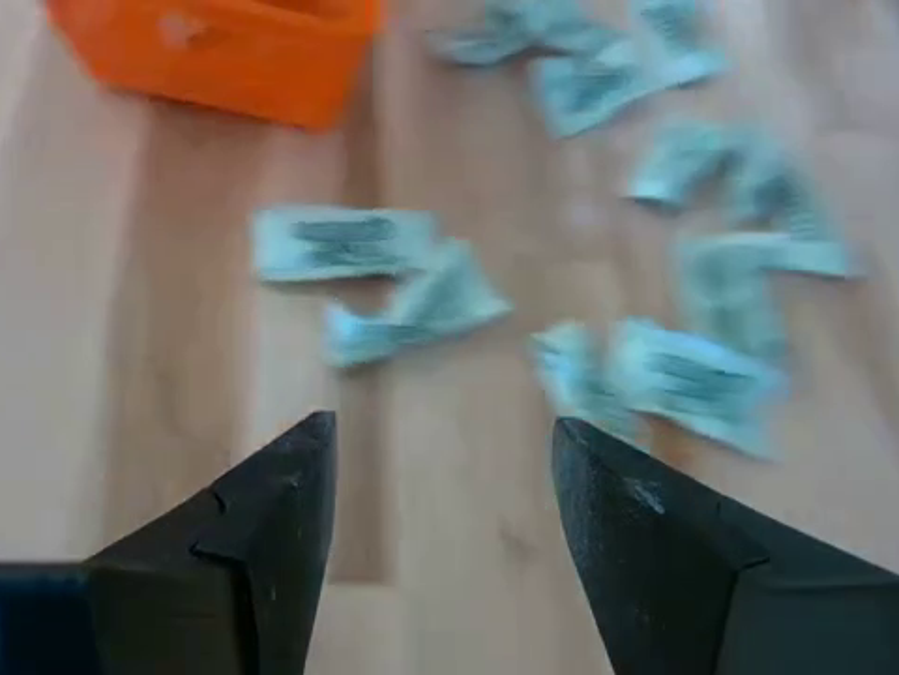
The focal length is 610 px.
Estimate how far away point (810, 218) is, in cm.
26.1
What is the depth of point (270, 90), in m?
0.213
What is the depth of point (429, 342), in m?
0.204
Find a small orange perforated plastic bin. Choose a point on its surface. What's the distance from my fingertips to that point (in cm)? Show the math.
Where the fingertips would meet: at (456, 449), depth ≈ 11.0 cm
Small orange perforated plastic bin: at (251, 57), depth ≈ 20.0 cm
Ahead = object depth - fingertip depth = 20.0 - 11.0 = 9.0 cm
Right of the fingertips ≈ -5.9 cm
Down from the fingertips ≈ -11.4 cm
Distance = sqrt(ahead^2 + right^2 + down^2) = sqrt(9.0^2 + (-5.9)^2 + (-11.4)^2) = 15.7 cm
